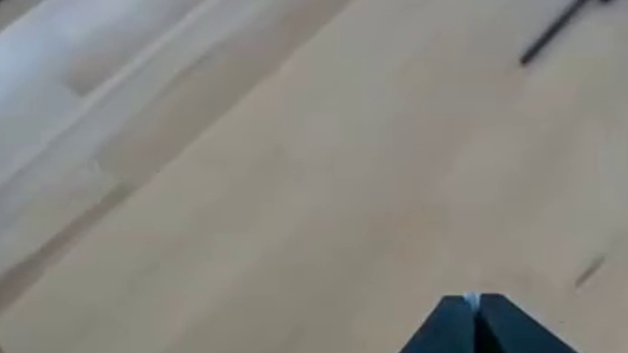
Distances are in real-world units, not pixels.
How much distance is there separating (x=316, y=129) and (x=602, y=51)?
186 millimetres

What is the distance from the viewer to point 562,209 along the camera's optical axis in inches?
12.17

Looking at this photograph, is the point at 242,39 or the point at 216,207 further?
the point at 242,39

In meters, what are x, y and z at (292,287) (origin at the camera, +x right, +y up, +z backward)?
(-0.010, -0.059, -0.320)

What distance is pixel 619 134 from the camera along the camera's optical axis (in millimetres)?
326

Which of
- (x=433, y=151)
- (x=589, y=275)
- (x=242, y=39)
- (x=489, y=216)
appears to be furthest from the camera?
(x=242, y=39)

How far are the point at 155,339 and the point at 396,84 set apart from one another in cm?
20.6

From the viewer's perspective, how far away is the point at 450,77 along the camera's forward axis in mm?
376

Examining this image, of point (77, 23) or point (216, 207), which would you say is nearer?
point (216, 207)

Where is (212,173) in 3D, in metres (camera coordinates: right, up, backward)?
(-0.059, 0.001, -0.374)

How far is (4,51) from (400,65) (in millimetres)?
293

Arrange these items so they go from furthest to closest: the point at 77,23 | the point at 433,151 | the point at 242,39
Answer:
1. the point at 77,23
2. the point at 242,39
3. the point at 433,151

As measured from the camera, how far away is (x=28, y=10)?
1.638ft

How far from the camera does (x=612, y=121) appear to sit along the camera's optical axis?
0.332 meters

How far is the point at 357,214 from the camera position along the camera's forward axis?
0.336m

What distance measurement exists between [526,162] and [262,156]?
0.156 meters

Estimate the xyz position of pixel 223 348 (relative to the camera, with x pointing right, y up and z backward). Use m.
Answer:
(-0.045, -0.088, -0.310)

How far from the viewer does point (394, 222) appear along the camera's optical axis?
1.076 feet

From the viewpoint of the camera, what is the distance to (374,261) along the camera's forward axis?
1.042 feet

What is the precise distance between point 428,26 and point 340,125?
0.315 ft

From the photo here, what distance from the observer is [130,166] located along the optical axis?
39.1cm

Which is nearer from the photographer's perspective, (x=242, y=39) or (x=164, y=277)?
(x=164, y=277)

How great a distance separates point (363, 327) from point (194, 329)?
89 millimetres
